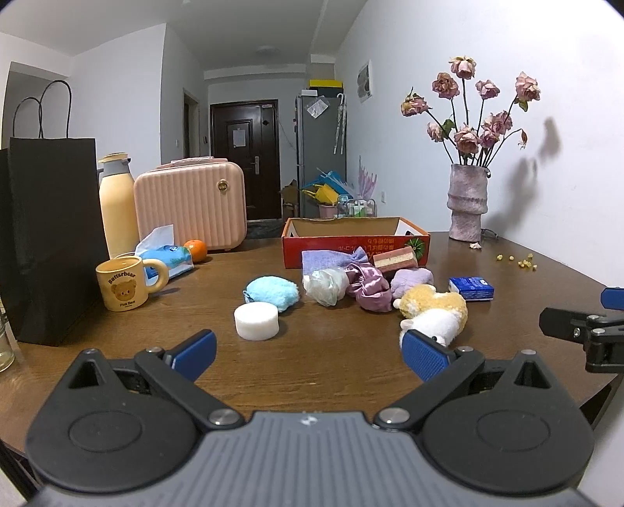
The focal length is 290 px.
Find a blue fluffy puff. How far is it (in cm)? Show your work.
Location: (276, 291)
Endpoints: (247, 285), (298, 300)
Span in the image = sqrt((298 - 247)**2 + (300 - 285)**2) = 53 px
True span ~ 8.3 cm
Depth = focal length * true span / span in the image = 290 * 8.3 / 53 = 45.4 cm
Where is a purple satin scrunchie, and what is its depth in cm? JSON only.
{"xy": [369, 288], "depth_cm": 42.3}
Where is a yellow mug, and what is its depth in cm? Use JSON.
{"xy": [124, 289], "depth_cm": 43.4}
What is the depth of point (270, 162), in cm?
481.6
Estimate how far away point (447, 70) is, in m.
1.055
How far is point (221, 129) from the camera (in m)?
4.499
